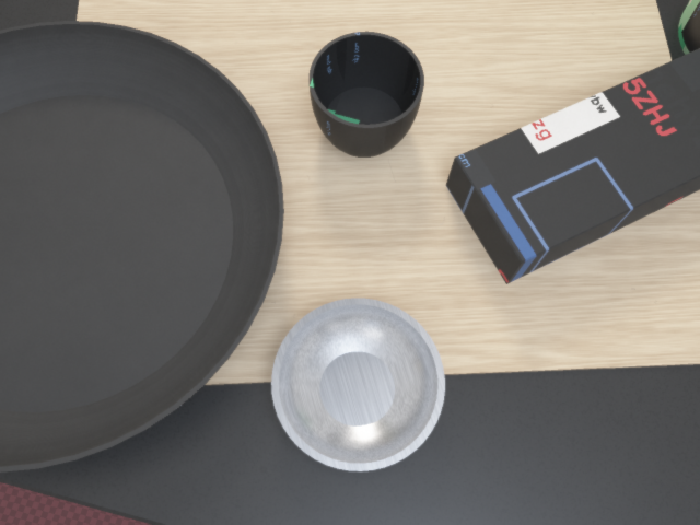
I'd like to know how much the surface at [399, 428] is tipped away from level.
33°.
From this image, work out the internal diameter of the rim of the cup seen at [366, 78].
0.060 m.
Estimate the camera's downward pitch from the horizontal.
69°.
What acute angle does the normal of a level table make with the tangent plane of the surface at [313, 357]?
60°.
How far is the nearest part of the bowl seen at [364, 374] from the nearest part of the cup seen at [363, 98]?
0.090 m.
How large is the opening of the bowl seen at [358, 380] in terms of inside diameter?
0.081 m.
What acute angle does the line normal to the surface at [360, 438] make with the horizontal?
62°.
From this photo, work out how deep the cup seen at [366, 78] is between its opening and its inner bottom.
0.042 m.
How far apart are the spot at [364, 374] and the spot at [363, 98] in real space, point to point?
0.173 m.
